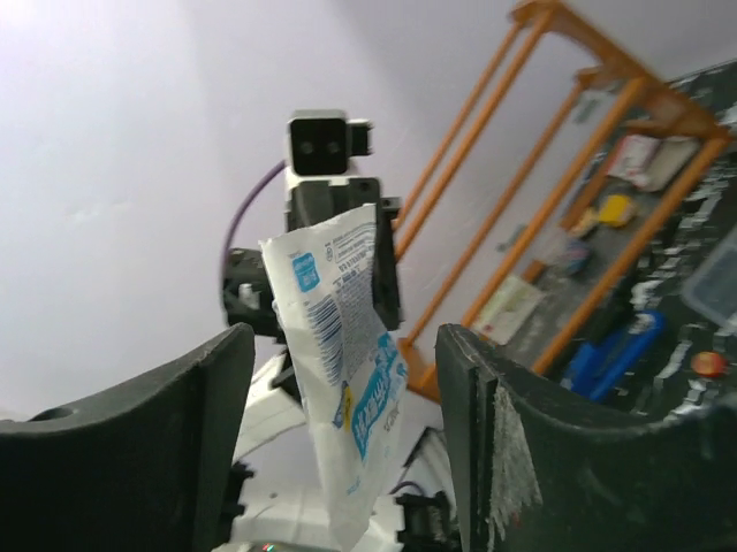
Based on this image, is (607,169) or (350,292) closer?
(350,292)

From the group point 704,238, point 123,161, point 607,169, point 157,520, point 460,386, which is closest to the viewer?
point 157,520

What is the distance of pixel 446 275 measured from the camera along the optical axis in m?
0.83

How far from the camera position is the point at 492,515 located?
0.292 ft

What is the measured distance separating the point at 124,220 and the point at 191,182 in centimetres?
12.7

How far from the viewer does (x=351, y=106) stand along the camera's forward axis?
0.76m

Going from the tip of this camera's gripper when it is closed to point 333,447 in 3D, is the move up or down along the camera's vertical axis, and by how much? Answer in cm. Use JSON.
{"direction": "down", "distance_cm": 4.3}

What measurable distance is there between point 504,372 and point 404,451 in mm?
850

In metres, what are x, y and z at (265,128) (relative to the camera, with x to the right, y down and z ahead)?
(-0.171, -0.251, 0.746)

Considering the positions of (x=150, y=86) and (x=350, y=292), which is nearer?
(x=350, y=292)

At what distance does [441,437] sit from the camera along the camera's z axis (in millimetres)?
831

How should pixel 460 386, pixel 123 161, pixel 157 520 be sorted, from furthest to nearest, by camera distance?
pixel 123 161
pixel 460 386
pixel 157 520

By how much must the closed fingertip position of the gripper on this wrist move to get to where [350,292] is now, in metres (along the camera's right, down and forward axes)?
(0.001, -0.012, 0.028)

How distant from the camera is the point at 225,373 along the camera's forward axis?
11.6cm

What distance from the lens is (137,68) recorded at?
0.70 metres

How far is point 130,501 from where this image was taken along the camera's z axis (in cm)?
6.8

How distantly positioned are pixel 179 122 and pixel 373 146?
319mm

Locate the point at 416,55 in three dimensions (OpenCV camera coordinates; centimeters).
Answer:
(7.9, -37.7, 75.7)

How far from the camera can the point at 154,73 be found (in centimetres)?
70.6

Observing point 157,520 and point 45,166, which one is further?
point 45,166

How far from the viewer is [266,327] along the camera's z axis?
1.245ft

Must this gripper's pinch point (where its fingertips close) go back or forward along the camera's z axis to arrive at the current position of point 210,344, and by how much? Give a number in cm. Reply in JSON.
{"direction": "back", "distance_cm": 3.2}

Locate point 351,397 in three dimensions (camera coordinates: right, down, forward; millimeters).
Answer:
(-7, 45, 174)

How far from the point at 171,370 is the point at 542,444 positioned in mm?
75

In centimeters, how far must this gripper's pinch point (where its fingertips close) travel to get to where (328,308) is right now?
1.4

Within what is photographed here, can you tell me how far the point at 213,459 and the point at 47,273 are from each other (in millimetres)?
814

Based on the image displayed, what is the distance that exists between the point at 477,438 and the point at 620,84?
58.8cm
